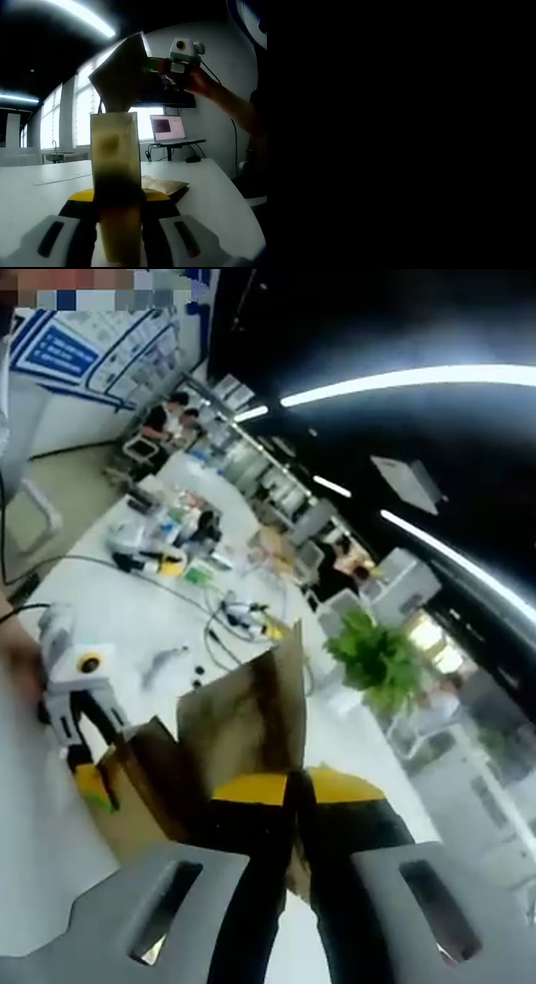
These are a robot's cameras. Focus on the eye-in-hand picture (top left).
Operator: Which is closer to where the photo was taken from, the laptop at x=168, y=128 or point x=206, y=93?
Robot: point x=206, y=93
Operator: Which is closer to where the photo was taken from, point x=219, y=158 or the tall tan mask box at x=116, y=166?
Robot: the tall tan mask box at x=116, y=166
Operator: Which is closer to where the photo was taken from, point x=205, y=113 or point x=89, y=94?
Robot: point x=205, y=113
